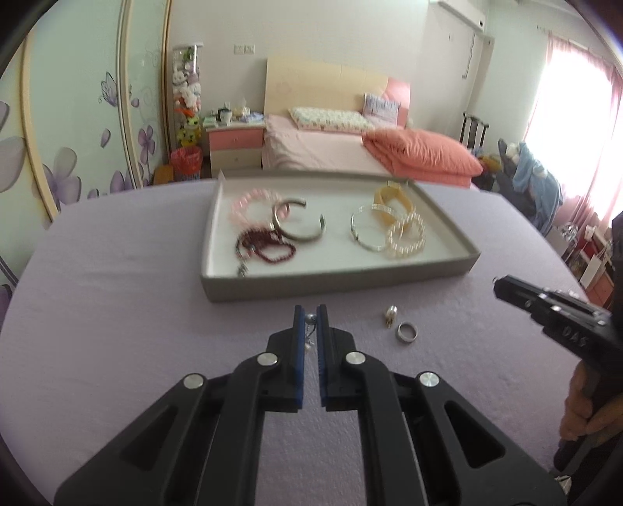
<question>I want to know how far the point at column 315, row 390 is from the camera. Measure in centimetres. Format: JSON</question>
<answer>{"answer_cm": 16.2}</answer>
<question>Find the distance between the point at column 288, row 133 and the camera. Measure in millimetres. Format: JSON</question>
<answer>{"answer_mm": 1526}</answer>
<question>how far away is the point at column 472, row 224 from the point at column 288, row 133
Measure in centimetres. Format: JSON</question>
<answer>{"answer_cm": 146.0}</answer>
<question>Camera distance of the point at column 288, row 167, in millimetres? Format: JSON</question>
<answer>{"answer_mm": 1204}</answer>
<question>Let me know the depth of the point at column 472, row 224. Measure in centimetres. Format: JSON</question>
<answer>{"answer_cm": 39.2}</answer>
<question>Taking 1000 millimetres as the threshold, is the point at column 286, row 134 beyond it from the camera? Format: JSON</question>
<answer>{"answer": true}</answer>
